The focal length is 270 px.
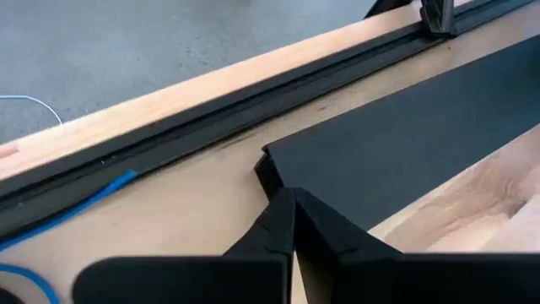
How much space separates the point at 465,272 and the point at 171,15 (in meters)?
1.10

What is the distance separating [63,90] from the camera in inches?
31.20

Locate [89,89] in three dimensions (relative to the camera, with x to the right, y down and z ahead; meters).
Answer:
(-0.549, -0.194, 0.813)

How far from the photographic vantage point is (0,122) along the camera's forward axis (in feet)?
2.38

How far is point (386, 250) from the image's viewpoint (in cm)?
6.1

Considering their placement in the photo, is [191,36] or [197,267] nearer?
[197,267]

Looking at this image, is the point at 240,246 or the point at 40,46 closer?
the point at 240,246

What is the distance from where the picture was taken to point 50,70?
0.79 meters

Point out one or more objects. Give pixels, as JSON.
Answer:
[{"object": "thin blue wire", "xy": [110, 187]}]

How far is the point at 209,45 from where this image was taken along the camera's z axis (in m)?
0.95

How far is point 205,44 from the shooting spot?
0.95 m

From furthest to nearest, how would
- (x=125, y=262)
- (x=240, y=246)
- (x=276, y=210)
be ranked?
1. (x=276, y=210)
2. (x=240, y=246)
3. (x=125, y=262)

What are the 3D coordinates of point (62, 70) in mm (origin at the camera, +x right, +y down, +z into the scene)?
(-625, -249, 803)

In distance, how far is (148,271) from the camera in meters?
0.04

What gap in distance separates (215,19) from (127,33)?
29.9cm

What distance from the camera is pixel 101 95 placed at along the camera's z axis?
819 millimetres

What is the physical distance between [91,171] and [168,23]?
967 millimetres

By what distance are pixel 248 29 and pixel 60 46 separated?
602 mm
